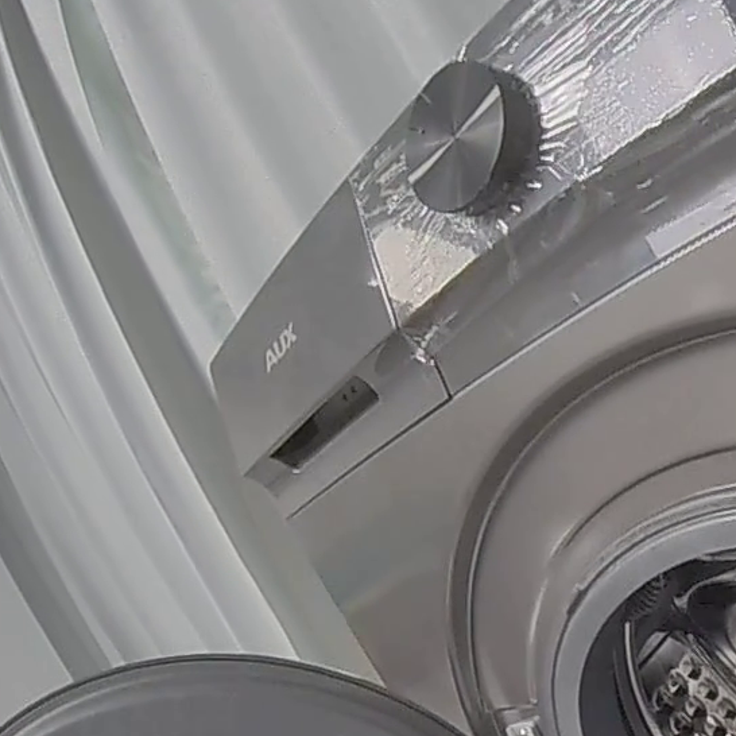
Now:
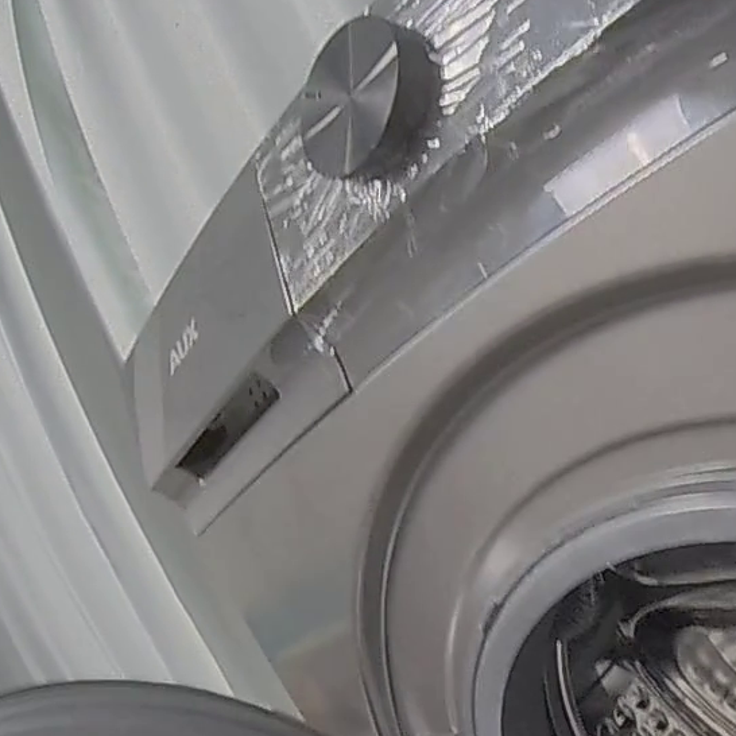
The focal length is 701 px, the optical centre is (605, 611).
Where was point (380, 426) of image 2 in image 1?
[476, 431]
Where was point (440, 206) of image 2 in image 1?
[540, 242]
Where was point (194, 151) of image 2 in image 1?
[260, 133]
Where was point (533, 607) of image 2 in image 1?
[612, 596]
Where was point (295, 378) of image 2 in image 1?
[396, 384]
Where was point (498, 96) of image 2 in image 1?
[596, 148]
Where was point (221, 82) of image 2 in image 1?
[290, 65]
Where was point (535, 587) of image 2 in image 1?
[615, 578]
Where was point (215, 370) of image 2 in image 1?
[314, 371]
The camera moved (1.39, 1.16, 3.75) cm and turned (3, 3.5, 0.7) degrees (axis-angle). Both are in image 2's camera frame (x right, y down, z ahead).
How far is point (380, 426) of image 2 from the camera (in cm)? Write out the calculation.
Match in image 1: (476, 431)
Lens distortion: too large to triangulate
Depth ≈ 28.2 cm
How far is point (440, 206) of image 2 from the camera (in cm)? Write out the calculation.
Match in image 1: (540, 242)
Lens distortion: too large to triangulate
Depth ≈ 21.6 cm
